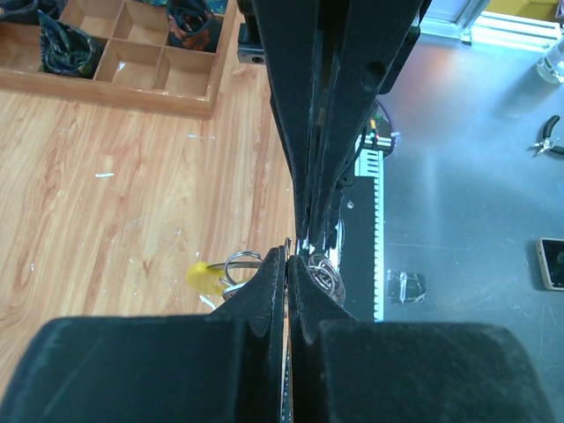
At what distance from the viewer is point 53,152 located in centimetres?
51.6

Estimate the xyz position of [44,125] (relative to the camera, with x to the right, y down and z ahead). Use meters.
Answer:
(-0.378, -0.138, 0.529)

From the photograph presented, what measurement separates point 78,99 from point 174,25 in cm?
19.3

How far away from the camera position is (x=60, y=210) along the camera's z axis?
488mm

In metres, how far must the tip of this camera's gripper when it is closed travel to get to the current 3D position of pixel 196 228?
0.374

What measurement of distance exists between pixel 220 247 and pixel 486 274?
0.403 metres

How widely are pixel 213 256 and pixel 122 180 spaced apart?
18.2 cm

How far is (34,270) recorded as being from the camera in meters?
0.458

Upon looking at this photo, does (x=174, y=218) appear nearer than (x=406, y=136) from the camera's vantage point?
Yes

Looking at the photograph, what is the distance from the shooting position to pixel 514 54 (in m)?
0.683

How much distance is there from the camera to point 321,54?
0.115 metres

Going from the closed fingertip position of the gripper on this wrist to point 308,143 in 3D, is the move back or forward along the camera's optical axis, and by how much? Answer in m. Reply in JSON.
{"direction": "back", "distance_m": 0.018}

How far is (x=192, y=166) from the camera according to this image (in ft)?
1.744

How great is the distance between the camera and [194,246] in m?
0.491

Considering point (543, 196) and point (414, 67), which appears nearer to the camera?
point (543, 196)

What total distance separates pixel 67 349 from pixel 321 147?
0.371 feet

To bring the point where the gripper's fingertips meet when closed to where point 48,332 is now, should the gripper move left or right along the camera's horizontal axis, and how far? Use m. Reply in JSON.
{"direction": "left", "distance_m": 0.023}

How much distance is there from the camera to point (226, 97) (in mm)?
580

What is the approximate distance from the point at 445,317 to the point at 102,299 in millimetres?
476

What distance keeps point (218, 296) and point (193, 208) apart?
13.4 cm

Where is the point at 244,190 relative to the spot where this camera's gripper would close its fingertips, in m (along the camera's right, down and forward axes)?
(-0.065, -0.055, 0.377)

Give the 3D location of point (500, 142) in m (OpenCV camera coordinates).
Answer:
(0.378, -0.129, 0.606)

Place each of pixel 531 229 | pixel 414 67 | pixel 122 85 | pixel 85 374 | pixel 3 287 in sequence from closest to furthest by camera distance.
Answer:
pixel 85 374
pixel 3 287
pixel 122 85
pixel 531 229
pixel 414 67

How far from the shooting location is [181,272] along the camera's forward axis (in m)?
0.477

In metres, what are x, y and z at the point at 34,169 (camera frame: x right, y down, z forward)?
(-0.374, -0.067, 0.504)

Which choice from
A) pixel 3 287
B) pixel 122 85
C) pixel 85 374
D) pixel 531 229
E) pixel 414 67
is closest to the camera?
pixel 85 374
